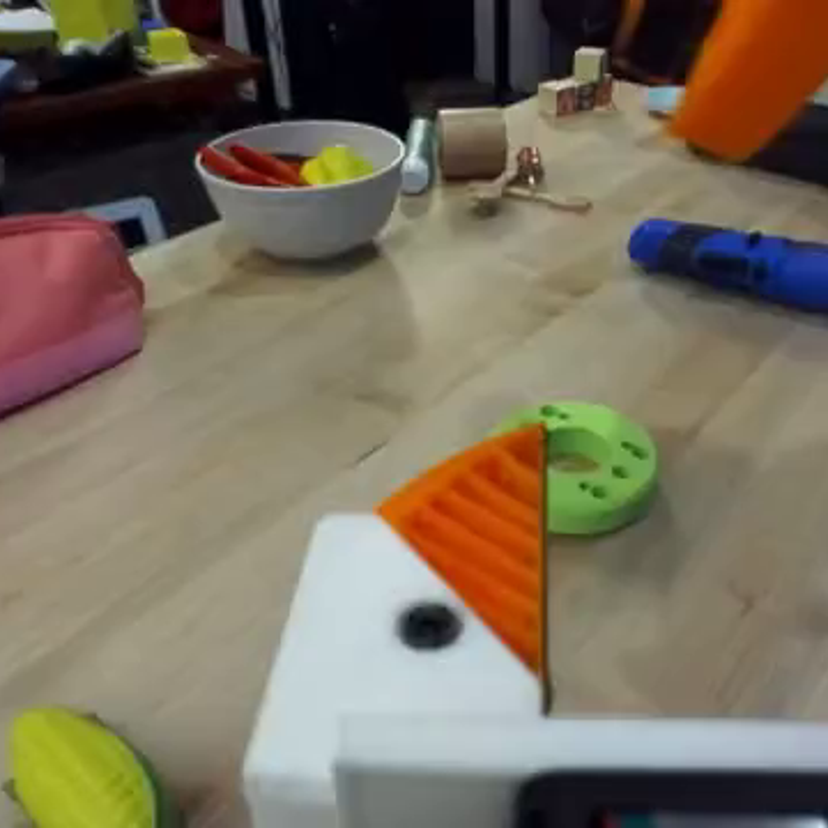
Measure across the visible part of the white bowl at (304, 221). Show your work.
Actual size ≈ 13.3 cm
Edges: (208, 189), (396, 189)
Apparent size = 396 − 208 = 188 px
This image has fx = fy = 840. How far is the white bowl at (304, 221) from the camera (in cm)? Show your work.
Depth = focal length × actual size ÷ apparent size = 840 × 13.3 ÷ 188 = 59.4 cm
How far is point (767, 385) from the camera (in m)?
0.516
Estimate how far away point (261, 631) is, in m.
0.360
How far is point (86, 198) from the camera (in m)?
2.903
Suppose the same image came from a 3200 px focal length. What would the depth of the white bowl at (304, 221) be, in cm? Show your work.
Depth = focal length × actual size ÷ apparent size = 3200 × 13.3 ÷ 188 = 226.4 cm
